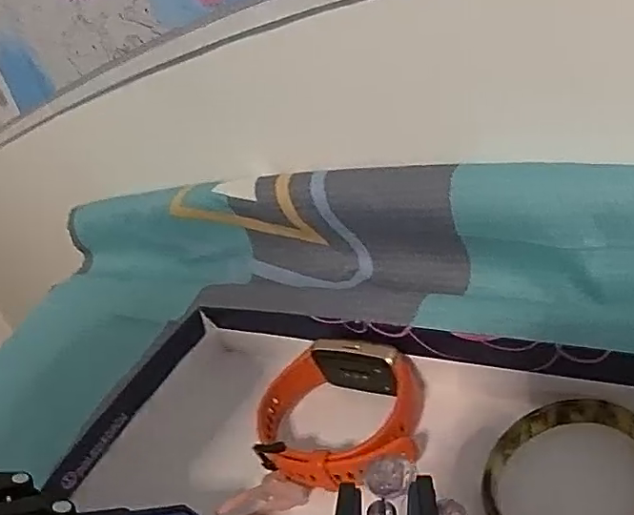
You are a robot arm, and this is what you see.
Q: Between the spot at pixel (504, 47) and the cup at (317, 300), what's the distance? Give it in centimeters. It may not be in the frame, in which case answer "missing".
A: missing
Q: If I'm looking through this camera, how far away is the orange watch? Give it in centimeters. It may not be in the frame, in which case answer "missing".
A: 23.7cm
